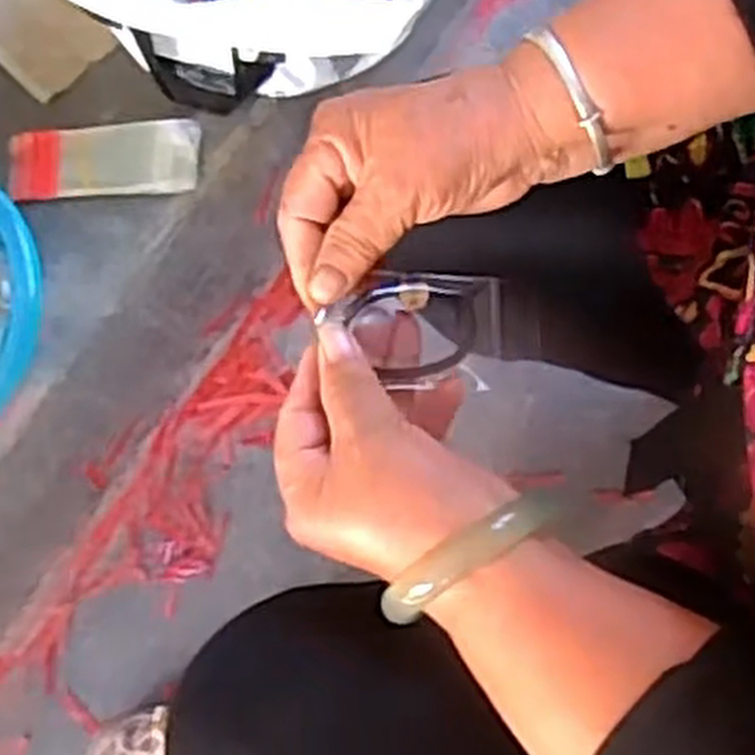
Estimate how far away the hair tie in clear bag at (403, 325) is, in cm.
43.0
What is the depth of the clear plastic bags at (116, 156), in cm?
74.0
